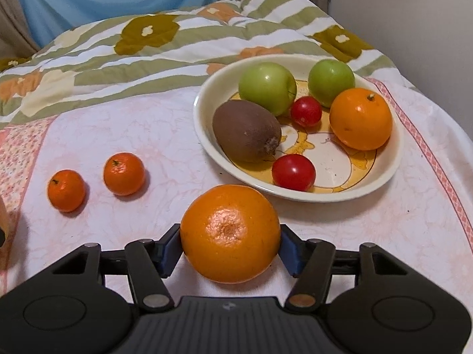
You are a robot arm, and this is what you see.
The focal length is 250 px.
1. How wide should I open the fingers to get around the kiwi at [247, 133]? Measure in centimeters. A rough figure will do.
6 centimeters
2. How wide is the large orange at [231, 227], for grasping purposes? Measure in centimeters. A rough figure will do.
5 centimeters
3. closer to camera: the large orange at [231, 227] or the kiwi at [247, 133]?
the large orange
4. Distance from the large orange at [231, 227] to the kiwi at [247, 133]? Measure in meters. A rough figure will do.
0.09 meters
